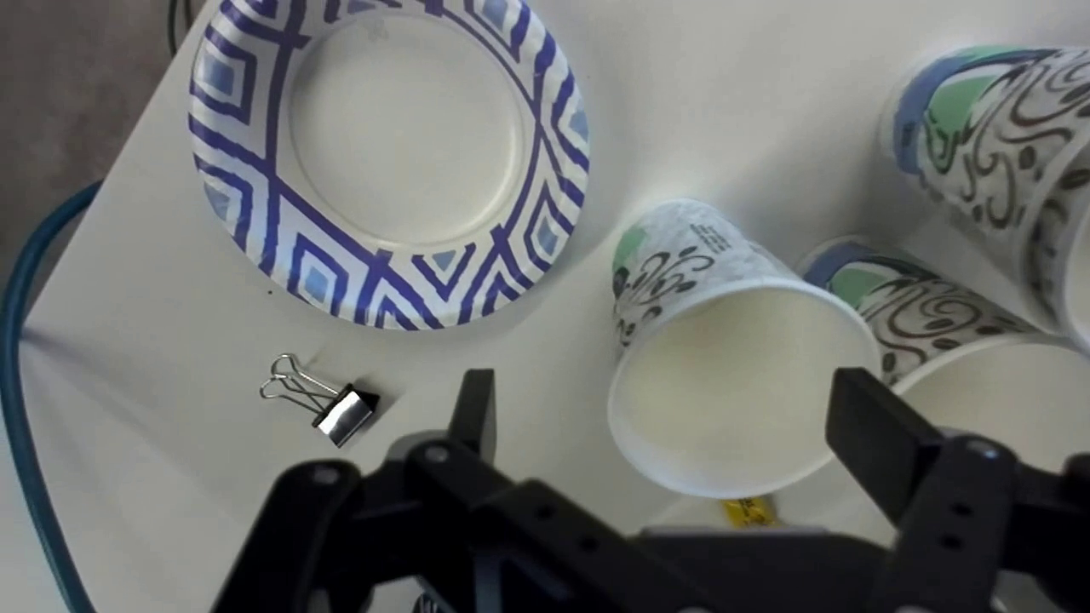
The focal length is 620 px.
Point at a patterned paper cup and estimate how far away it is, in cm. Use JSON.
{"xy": [736, 452], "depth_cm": 22.5}
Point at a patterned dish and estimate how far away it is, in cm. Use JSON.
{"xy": [403, 283], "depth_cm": 27.9}
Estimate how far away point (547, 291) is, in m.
0.307
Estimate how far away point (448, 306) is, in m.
0.270
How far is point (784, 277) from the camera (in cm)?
18.5
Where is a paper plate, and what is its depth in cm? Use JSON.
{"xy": [392, 143], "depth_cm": 26.7}
